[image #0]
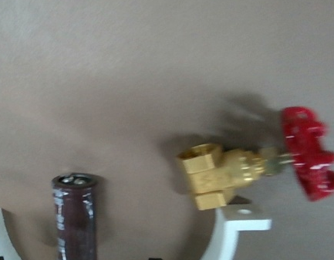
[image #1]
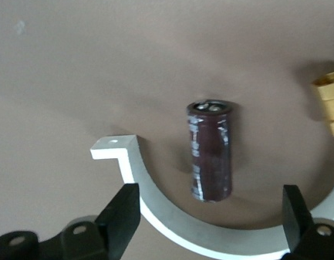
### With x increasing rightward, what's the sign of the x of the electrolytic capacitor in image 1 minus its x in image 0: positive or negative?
Positive

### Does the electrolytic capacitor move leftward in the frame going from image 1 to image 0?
Yes

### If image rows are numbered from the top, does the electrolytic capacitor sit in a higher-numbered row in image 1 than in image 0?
No

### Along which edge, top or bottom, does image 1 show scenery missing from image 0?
Bottom

